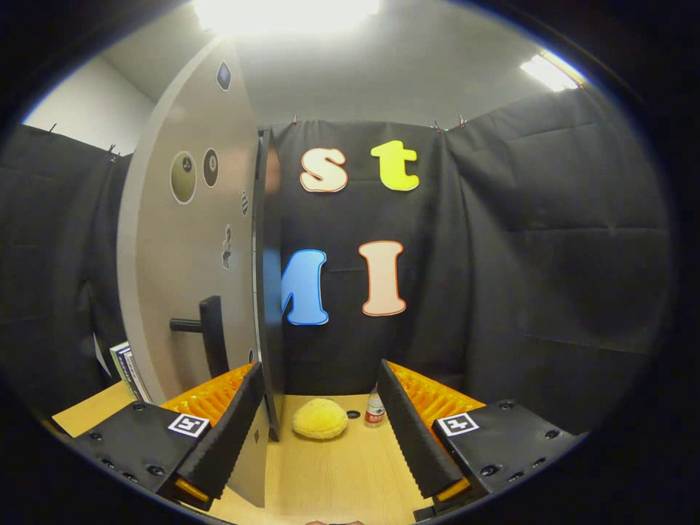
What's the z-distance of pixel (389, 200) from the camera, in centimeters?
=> Close to 85.2 cm.
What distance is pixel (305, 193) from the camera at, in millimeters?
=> Estimated at 834 mm.
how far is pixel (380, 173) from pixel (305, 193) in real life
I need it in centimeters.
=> roughly 30.2 cm
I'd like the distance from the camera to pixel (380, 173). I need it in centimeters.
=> That's 85.7 cm.
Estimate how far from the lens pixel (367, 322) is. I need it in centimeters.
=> Pixel (367, 322) sits about 81.9 cm away.
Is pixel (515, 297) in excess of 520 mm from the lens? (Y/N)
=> Y
